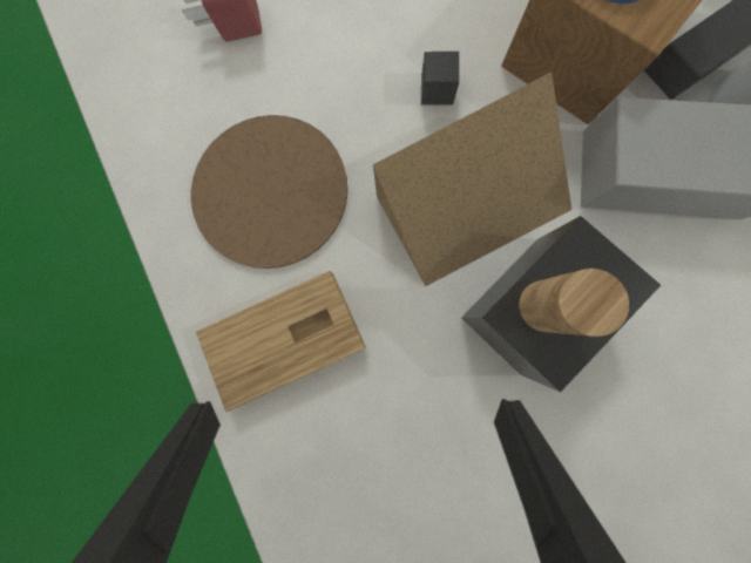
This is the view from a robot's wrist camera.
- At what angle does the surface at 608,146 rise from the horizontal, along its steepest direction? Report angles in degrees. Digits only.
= 90
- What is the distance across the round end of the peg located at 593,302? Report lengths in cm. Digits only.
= 2.4
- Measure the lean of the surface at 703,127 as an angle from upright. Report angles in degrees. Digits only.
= 90
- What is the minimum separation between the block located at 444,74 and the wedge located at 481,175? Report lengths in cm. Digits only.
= 3.2
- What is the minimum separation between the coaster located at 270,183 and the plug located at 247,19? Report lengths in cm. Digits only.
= 6.1
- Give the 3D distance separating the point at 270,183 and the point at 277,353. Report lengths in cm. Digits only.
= 10.9
